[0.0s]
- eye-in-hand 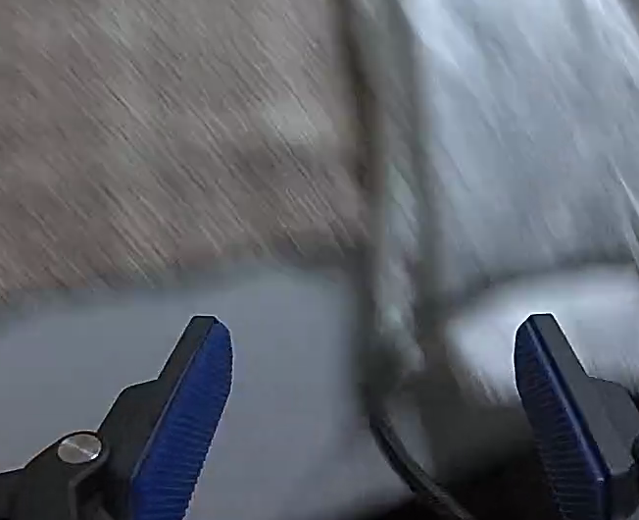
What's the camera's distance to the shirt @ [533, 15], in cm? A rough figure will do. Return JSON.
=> {"estimate_cm": 20}
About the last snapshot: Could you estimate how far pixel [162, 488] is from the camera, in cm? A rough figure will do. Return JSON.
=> {"estimate_cm": 9}
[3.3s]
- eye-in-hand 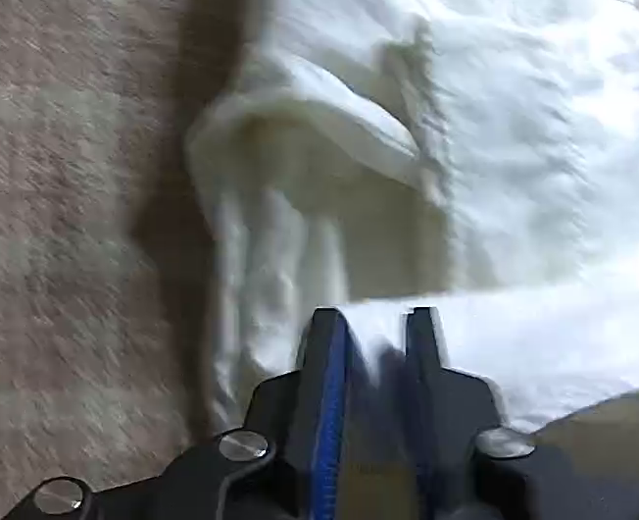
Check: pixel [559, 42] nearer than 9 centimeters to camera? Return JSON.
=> {"estimate": false}
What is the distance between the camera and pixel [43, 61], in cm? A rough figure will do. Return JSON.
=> {"estimate_cm": 13}
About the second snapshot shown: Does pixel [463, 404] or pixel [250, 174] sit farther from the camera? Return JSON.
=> {"estimate": "pixel [250, 174]"}
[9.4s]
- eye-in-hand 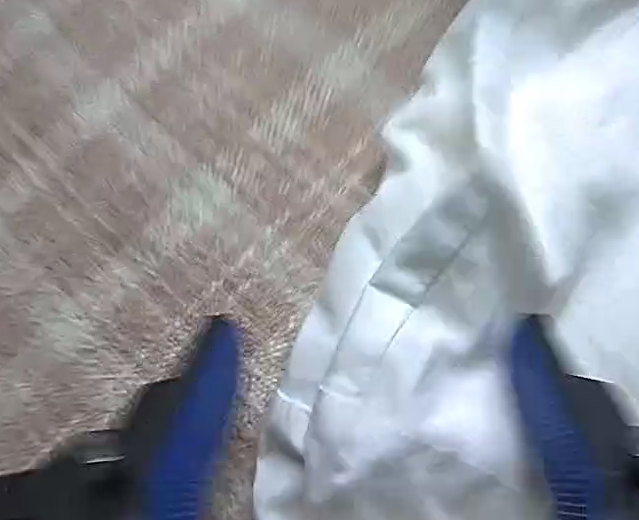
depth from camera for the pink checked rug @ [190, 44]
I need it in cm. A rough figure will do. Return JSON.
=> {"estimate_cm": 19}
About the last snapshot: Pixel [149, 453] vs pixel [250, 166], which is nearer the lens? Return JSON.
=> {"estimate": "pixel [149, 453]"}
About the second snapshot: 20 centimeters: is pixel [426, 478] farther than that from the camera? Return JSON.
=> {"estimate": false}
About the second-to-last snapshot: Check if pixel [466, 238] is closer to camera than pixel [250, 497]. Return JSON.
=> {"estimate": false}
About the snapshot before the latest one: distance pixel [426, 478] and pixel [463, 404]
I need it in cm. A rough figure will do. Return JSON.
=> {"estimate_cm": 2}
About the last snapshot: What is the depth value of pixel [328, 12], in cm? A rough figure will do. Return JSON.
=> {"estimate_cm": 18}
